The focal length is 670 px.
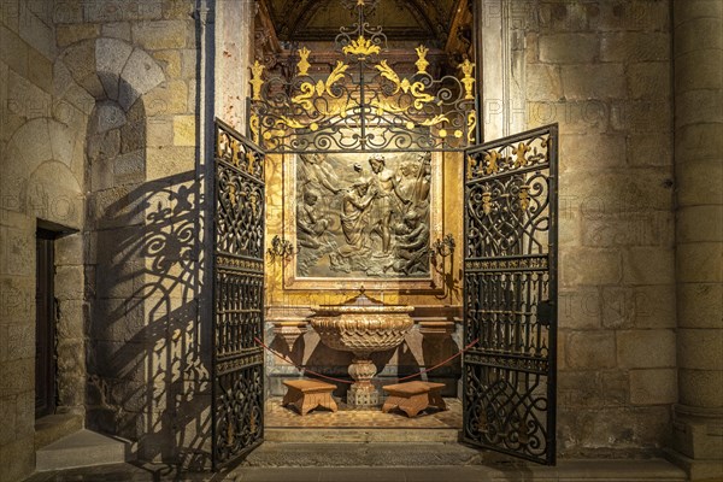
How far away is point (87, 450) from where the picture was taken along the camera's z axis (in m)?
4.52

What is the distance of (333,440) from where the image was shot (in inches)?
188

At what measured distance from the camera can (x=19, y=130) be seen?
4355 millimetres

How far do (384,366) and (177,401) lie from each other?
8.30 ft

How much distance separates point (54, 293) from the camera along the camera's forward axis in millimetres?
5023

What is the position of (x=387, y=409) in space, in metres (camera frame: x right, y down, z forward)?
(0.21, 1.39, 5.55)

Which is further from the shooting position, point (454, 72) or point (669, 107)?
point (454, 72)

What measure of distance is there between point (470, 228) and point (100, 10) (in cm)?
308

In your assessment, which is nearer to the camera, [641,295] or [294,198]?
[641,295]

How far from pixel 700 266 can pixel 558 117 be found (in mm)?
1390

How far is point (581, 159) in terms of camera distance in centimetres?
472

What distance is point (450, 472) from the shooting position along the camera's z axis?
14.3ft

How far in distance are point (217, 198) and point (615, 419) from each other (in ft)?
10.1

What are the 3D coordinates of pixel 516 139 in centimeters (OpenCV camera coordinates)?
(101, -66, 436)

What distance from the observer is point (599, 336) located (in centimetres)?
465

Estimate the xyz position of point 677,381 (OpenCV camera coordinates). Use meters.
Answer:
(2.19, 0.97, 4.64)

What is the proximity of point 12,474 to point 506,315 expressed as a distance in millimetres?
3253

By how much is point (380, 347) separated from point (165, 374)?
1921 millimetres

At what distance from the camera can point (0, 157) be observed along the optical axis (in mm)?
4117

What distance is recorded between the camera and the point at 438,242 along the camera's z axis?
21.8ft
